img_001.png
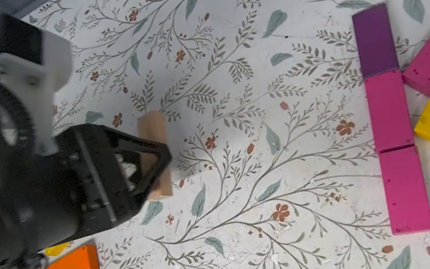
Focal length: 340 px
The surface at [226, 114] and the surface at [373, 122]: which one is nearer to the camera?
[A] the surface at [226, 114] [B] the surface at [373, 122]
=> B
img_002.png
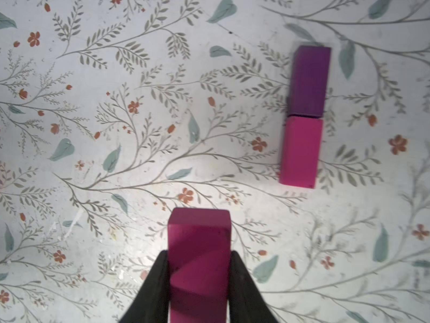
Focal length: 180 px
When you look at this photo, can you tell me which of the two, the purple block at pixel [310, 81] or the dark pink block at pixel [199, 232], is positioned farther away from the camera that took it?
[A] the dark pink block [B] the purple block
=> B
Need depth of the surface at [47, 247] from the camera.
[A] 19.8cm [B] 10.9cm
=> A
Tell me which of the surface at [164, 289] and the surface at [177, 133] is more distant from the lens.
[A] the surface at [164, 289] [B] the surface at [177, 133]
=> B
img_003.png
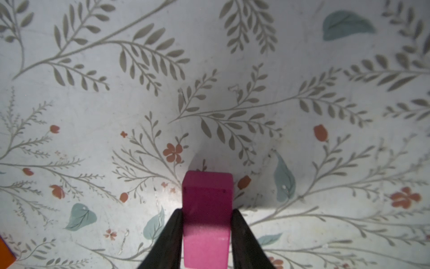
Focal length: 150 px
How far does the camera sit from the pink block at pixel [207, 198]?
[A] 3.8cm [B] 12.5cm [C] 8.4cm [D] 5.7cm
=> C
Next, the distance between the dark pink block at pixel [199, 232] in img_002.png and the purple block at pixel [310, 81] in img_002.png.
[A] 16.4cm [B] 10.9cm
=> A
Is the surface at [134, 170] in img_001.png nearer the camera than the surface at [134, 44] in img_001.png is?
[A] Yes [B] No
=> A
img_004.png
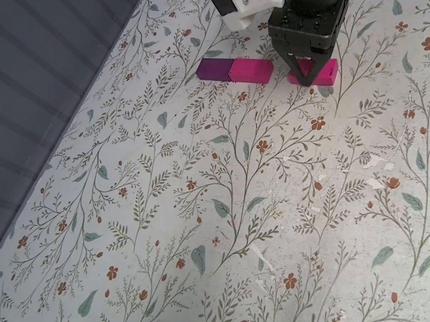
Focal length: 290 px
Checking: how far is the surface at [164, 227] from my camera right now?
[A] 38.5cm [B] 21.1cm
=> A
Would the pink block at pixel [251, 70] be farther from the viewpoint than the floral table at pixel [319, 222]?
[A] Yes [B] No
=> A
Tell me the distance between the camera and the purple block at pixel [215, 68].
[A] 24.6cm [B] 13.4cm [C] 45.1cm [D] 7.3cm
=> C
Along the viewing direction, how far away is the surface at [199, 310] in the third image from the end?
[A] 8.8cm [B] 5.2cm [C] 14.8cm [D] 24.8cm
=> A
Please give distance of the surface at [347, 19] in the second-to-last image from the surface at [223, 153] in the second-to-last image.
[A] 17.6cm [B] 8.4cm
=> B
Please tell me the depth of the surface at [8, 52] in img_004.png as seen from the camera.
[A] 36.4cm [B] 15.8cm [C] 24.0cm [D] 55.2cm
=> D
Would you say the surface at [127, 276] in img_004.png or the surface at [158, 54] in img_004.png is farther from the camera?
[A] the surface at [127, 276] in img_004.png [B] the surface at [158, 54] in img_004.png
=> B
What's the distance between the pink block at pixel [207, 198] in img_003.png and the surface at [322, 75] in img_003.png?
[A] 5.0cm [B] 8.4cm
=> B
